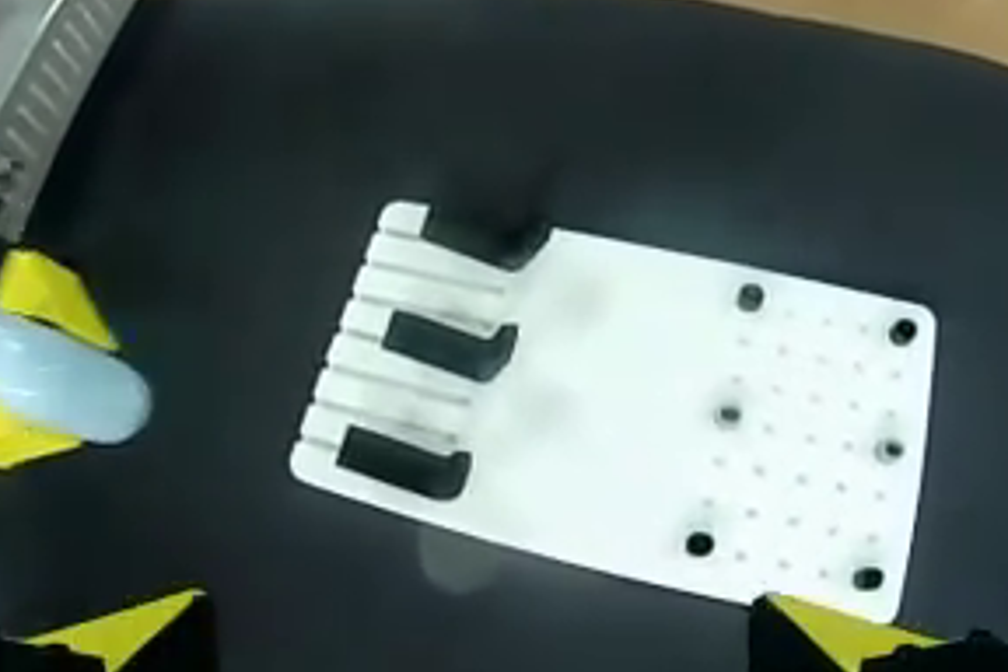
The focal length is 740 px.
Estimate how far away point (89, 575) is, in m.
0.355
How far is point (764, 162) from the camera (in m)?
0.381
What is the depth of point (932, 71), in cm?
38.8
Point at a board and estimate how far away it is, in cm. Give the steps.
Position in the image: (624, 425)
Edge pixels: (586, 569), (653, 250)
Size in the image = sqrt((653 - 586)^2 + (569 - 250)^2) = 326 px
Real size: about 15.8 cm
Distance from the camera = focal length * real size / size in the image = 740 * 15.8 / 326 = 35.9 cm
